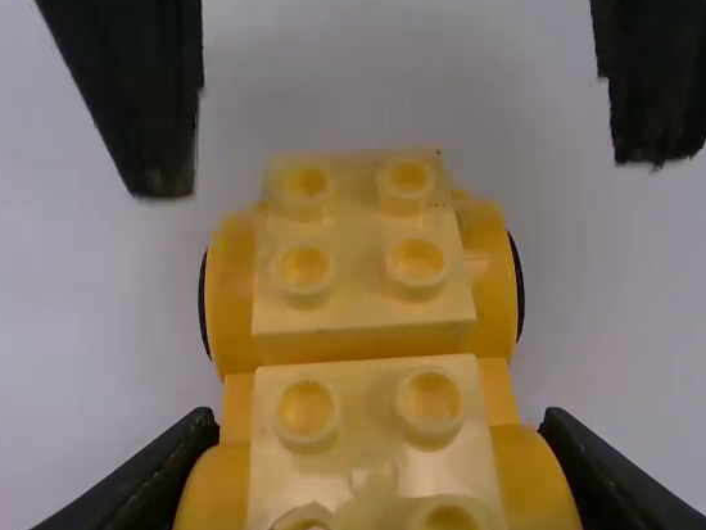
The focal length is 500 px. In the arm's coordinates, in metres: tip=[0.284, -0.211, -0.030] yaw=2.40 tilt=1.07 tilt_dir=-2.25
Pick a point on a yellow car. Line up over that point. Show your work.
Yellow car: pixel (366, 315)
Where the gripper would land: (374, 438)
Error right in the image ≈ 0.003 m
Error up in the image ≈ 0.011 m
Image right, in the arm's axes = (cos(yaw), sin(yaw)) = (cos(2.40), sin(2.40)) = (-0.737, 0.675)
Image up, in the arm's axes = (-sin(yaw), cos(yaw)) = (-0.675, -0.737)
Move = error right · image right + error up · image up = 0.003 · (-0.737, 0.675) + 0.011 · (-0.675, -0.737) = (-0.010, -0.006) m
Target = tip + move = (0.284, -0.211) + (-0.010, -0.006) = (0.274, -0.217) m
Length of the move = √((-0.010)² + (-0.006)²) = 0.012 m
Lined up already (within 0.02 m)? 0.012 < 0.02, so yes
